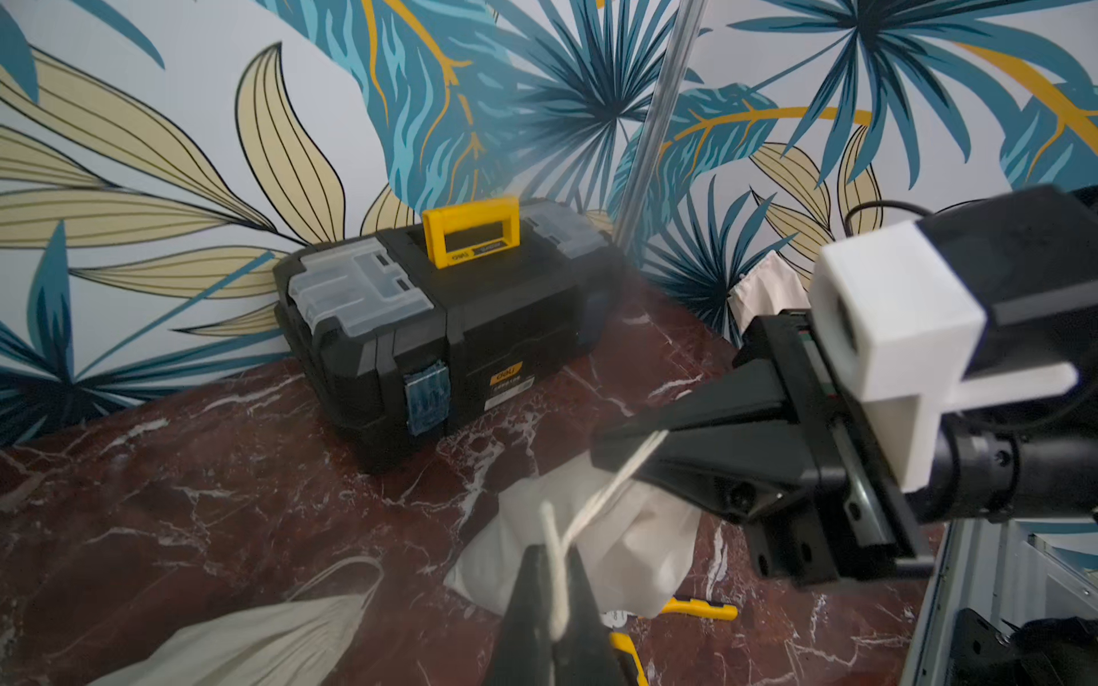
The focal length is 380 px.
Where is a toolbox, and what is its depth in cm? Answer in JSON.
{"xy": [429, 315], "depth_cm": 37.5}
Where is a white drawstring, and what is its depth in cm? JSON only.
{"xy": [558, 544], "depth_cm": 9.0}
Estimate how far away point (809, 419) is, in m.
0.145
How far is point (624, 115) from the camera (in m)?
0.725
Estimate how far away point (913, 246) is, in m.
0.090
